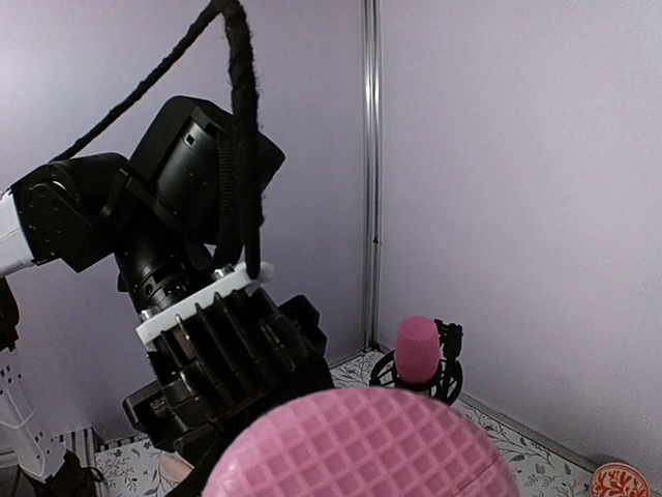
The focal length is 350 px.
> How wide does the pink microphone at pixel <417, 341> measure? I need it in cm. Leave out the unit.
4.2
